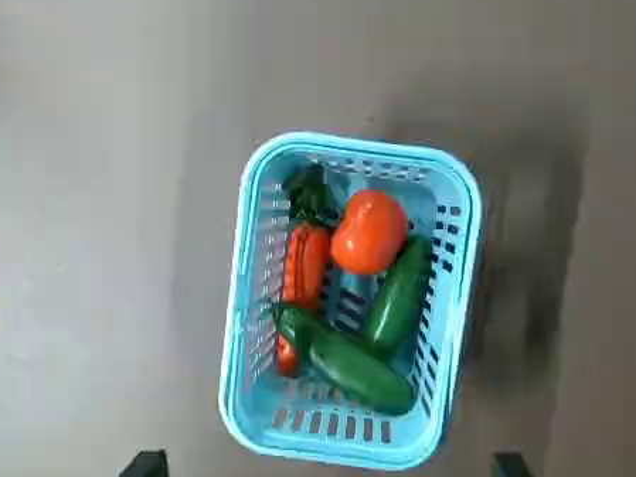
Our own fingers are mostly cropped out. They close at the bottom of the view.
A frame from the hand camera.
In the left-right direction, how far is the light-blue shopping basket seen at <333, 443> from the fingers in m? A rough figure will do.
=> Left 0.02 m.
Report fingertip-to-tomato seen at <371, 232> range.
Options: 0.38 m | 0.79 m
=> 0.38 m
